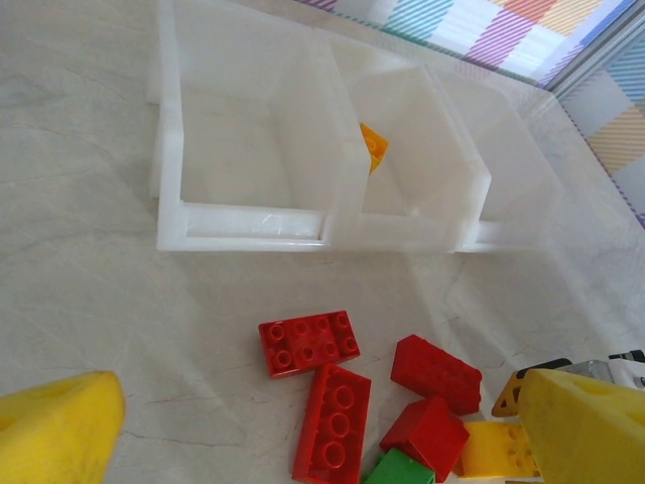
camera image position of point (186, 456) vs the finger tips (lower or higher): lower
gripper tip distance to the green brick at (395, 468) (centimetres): 17.4
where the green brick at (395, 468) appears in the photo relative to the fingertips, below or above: below
